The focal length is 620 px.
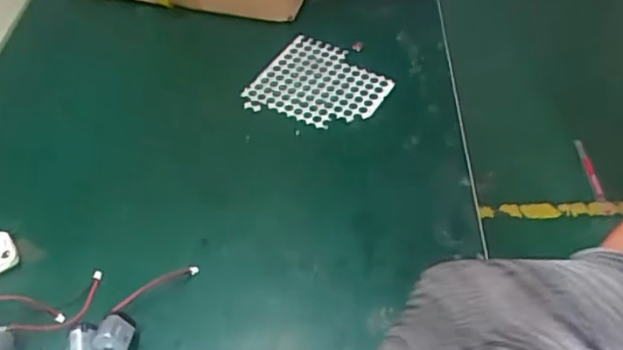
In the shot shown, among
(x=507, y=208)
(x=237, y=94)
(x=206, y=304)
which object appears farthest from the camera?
(x=507, y=208)

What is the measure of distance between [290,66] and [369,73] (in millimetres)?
67

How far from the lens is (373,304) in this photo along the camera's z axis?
1.236 ft

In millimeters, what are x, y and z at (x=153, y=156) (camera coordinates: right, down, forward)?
(-110, -13, 435)

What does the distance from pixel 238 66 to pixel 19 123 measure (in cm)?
17.1

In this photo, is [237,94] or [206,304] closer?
[206,304]

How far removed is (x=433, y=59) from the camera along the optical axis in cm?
51.7

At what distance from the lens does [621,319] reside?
0.223 metres

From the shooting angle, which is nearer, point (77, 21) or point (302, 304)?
point (302, 304)

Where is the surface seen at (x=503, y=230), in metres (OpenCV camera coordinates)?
(0.368, 0.106, 1.172)

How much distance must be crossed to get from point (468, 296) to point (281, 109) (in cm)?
28.9

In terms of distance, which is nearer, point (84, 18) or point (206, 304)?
point (206, 304)

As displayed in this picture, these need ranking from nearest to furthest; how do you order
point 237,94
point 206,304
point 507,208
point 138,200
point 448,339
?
point 448,339 → point 206,304 → point 138,200 → point 237,94 → point 507,208

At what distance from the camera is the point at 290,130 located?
0.475m

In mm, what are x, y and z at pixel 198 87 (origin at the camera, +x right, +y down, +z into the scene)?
(-89, -69, 487)

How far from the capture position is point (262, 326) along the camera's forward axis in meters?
0.372

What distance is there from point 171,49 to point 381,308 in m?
0.280

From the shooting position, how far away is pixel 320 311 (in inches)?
14.87

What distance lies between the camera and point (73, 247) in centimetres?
40.4

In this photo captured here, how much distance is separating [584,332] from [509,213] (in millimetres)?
1044

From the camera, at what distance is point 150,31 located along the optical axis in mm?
538

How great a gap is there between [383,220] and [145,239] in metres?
0.159

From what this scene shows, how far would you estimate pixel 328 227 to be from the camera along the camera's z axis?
0.421 meters
